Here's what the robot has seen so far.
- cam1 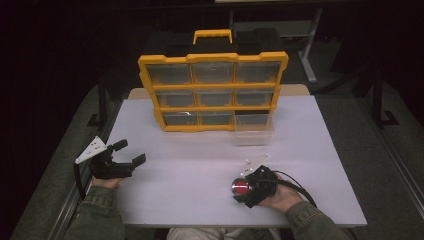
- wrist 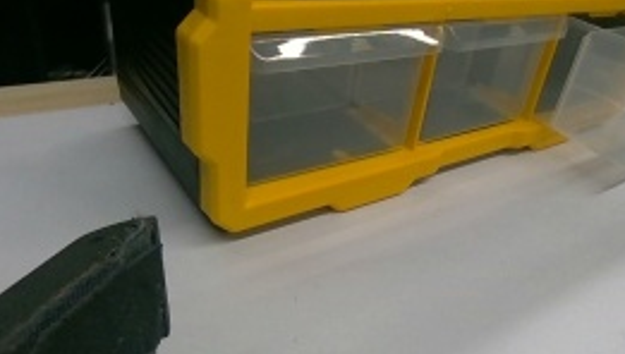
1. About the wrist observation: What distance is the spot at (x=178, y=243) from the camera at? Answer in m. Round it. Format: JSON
{"result_m": 0.28}
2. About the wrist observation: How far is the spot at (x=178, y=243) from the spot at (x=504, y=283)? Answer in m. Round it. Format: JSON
{"result_m": 0.17}
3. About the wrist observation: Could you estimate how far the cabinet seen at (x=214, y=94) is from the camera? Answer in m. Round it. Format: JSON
{"result_m": 0.23}
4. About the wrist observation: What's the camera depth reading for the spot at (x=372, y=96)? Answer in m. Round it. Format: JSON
{"result_m": 0.30}
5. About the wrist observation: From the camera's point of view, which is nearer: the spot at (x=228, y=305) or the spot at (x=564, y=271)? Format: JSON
{"result": "spot at (x=228, y=305)"}
